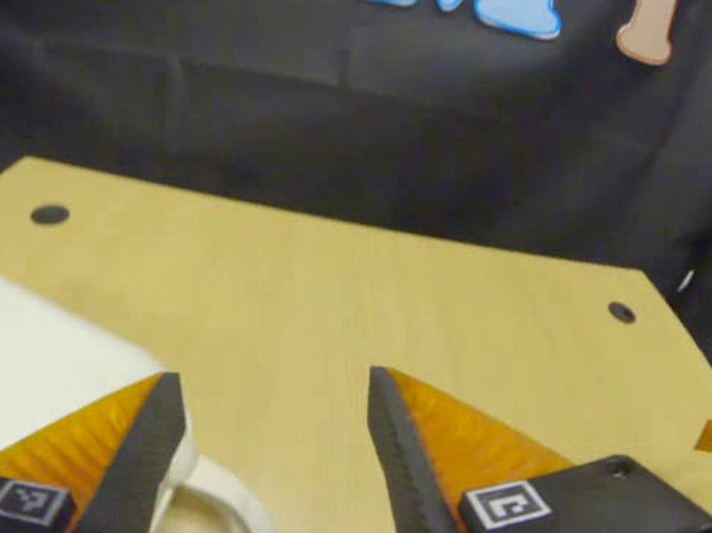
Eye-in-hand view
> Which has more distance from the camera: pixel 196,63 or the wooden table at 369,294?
pixel 196,63
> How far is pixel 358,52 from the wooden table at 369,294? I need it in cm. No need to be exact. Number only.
47
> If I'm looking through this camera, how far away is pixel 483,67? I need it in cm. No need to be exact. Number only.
72
